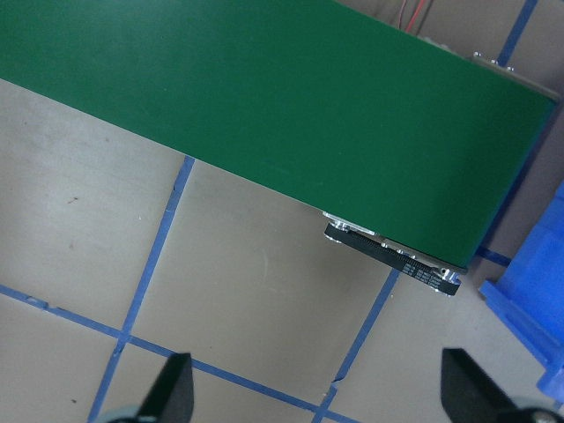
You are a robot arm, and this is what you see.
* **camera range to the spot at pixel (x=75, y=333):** 17.9 in.
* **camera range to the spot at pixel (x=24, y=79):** 12.8 in.
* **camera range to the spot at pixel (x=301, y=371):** 18.1 in.
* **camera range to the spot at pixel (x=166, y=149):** 15.9 in.
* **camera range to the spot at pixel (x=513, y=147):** 12.8 in.
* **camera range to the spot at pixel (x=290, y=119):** 12.7 in.
